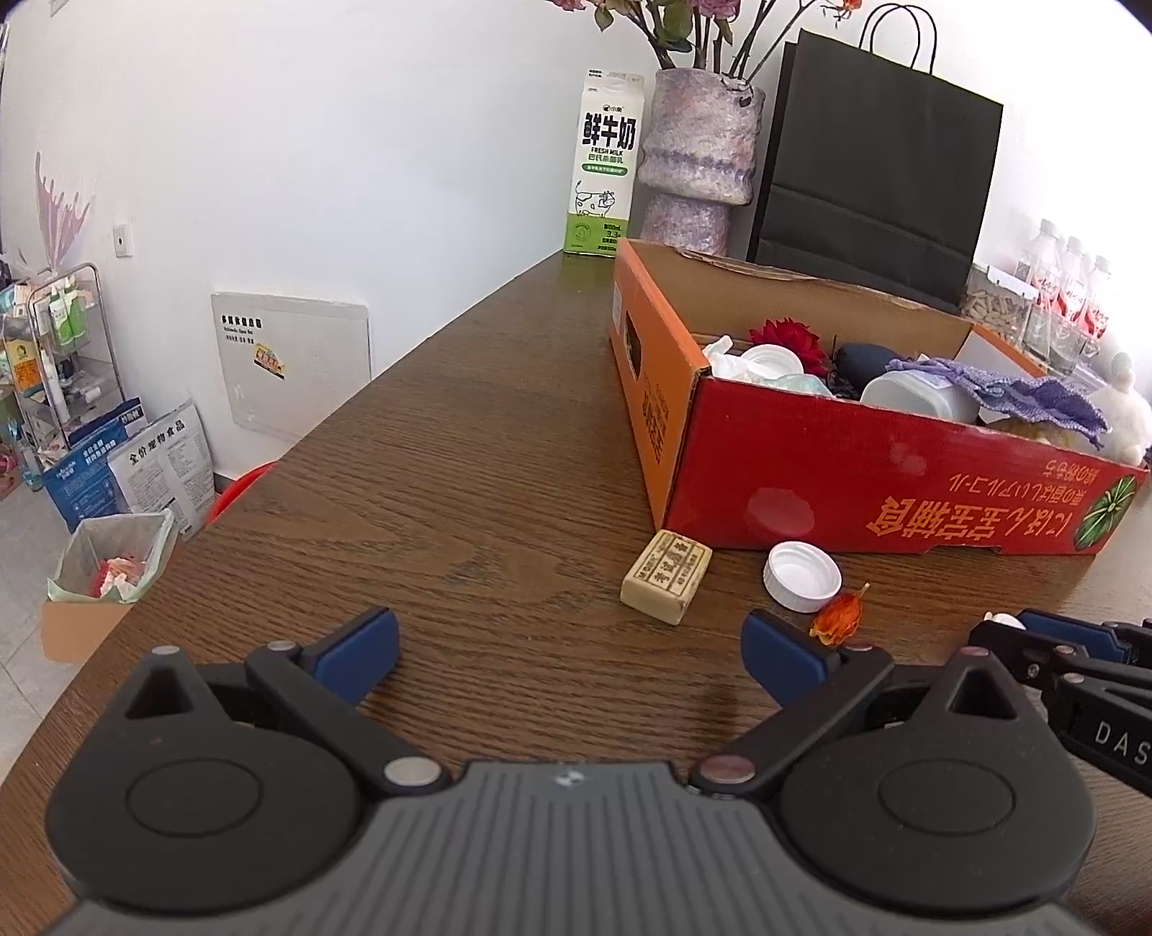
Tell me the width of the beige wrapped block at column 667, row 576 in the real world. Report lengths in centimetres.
2.3 centimetres
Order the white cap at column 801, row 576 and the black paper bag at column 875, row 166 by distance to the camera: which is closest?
the white cap
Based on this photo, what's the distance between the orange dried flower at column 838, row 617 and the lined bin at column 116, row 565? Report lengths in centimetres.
104.0 centimetres
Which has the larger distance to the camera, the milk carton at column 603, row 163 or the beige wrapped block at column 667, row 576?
the milk carton
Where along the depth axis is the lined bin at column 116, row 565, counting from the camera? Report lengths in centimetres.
68.6 centimetres
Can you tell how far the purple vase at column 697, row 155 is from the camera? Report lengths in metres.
0.479 metres
